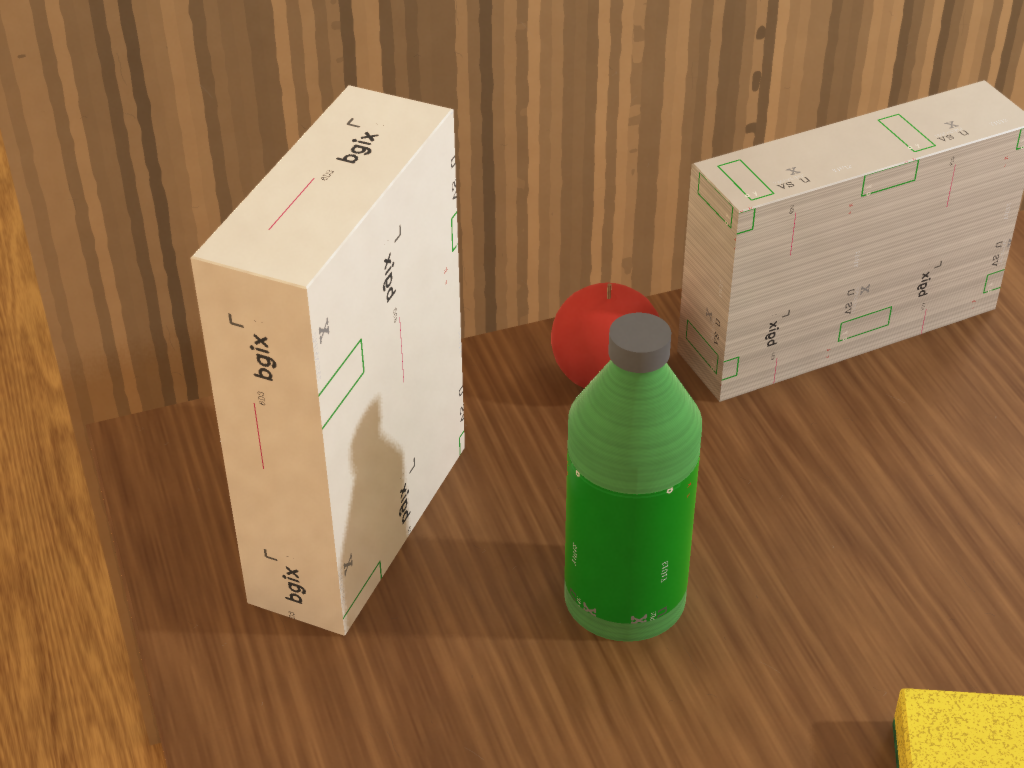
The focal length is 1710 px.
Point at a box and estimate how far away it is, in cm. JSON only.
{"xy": [337, 352], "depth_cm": 82.3}
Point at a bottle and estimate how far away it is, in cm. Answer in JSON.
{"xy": [631, 488], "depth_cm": 85.2}
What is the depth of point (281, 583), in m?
0.926
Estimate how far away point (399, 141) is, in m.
0.859
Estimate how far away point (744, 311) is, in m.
1.030
